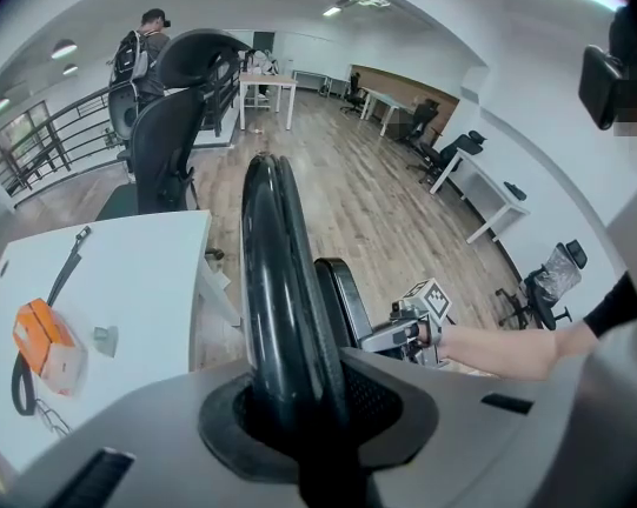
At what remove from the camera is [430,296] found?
285mm

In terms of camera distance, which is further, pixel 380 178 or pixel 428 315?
pixel 380 178

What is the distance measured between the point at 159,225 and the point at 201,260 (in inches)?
5.11

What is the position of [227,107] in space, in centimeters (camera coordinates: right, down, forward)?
(-145.3, -243.1, 224.0)

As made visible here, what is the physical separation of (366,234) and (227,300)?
1203mm

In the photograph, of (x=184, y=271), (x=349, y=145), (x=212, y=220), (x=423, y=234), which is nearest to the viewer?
(x=184, y=271)

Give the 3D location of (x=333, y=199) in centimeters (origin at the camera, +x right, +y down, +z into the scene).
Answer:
(14.8, -52.7, 166.5)

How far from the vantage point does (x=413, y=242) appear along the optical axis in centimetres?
159.3

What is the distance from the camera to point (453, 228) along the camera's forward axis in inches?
77.33

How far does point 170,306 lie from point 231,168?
1.83 m

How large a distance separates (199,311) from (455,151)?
12.083 feet

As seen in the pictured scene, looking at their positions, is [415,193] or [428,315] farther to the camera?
[415,193]

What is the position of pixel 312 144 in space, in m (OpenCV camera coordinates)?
(-0.074, -1.572, 2.310)

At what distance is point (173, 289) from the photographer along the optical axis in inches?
8.88

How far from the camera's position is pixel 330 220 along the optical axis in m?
1.49

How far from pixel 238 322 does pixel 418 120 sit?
4.23 m

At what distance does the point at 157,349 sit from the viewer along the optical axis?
0.17 m

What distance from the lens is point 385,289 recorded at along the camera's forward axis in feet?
4.01

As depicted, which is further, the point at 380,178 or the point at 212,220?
the point at 380,178

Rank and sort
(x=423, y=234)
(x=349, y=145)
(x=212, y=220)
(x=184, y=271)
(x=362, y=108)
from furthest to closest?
(x=362, y=108) → (x=349, y=145) → (x=423, y=234) → (x=212, y=220) → (x=184, y=271)

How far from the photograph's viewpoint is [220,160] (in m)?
1.67

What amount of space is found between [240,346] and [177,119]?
3.338 feet

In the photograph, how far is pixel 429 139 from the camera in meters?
2.95
